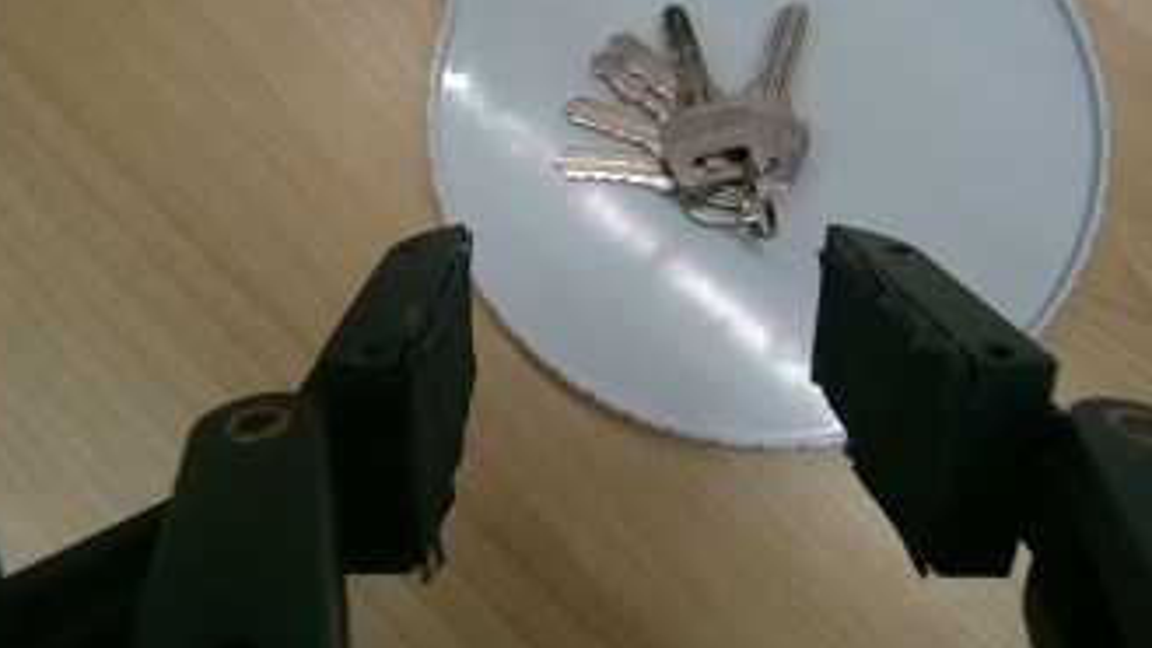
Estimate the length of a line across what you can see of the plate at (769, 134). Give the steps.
Actual size ≈ 16.9 cm
Edge pixels: (432, 134), (1104, 134)
Size in pixels = 1104 − 432 = 672 px
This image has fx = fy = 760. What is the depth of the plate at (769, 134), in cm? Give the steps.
Distance from the camera = focal length × actual size ÷ size in pixels = 760 × 16.9 ÷ 672 = 19.1 cm
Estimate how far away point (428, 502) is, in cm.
7.7
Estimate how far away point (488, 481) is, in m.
0.186
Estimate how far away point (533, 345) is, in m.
0.178
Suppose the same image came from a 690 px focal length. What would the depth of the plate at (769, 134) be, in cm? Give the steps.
Distance from the camera = focal length × actual size ÷ size in pixels = 690 × 16.9 ÷ 672 = 17.4 cm
